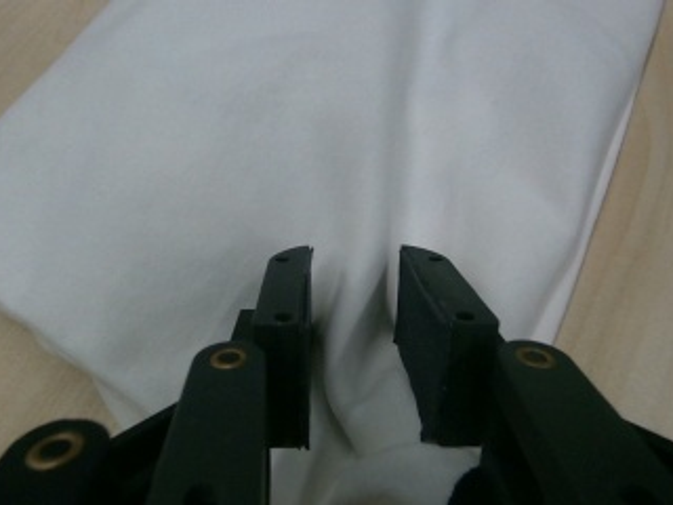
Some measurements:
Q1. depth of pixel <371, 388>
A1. Estimated at 9.1 cm.

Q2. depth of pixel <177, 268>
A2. Estimated at 10.0 cm.

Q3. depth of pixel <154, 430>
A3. Estimated at 6.3 cm.

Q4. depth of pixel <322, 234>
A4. Estimated at 10.8 cm.

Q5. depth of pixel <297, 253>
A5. Estimated at 9.8 cm.

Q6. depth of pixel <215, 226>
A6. Estimated at 10.8 cm.

